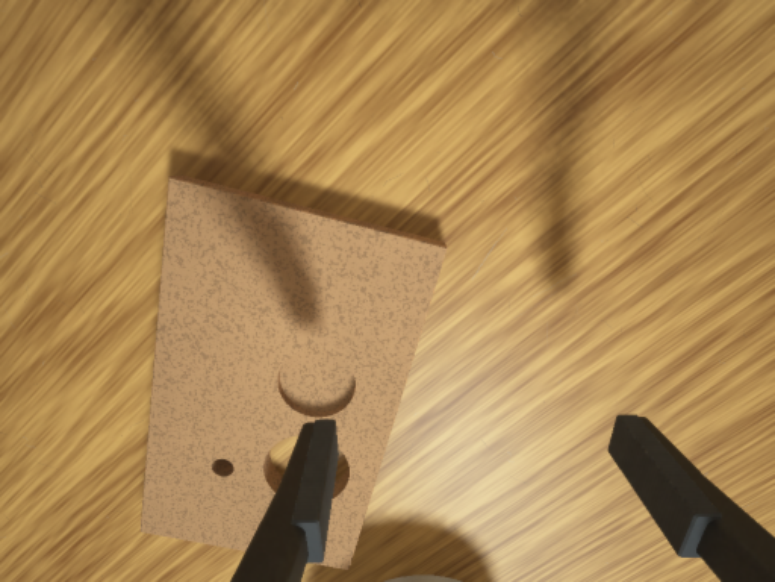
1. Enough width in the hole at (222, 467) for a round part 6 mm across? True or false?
true
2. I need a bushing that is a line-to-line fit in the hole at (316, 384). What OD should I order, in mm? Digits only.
32
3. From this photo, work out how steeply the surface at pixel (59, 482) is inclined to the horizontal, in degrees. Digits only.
0
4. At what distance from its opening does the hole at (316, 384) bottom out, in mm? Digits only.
4
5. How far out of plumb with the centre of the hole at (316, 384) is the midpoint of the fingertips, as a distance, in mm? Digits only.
57
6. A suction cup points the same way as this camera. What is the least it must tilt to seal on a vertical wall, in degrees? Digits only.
72
